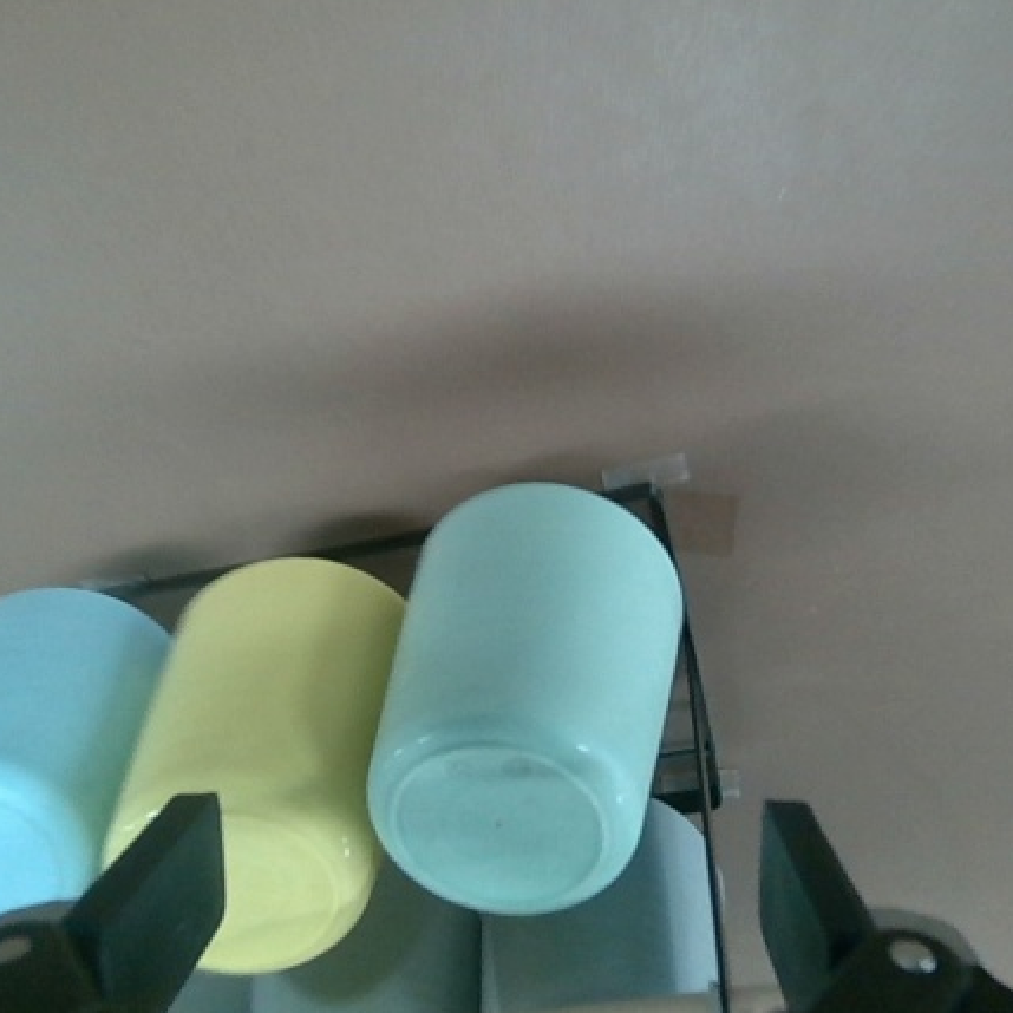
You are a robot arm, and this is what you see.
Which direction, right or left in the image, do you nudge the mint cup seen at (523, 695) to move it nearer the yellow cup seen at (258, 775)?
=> left
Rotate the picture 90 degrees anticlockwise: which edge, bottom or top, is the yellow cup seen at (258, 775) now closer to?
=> bottom
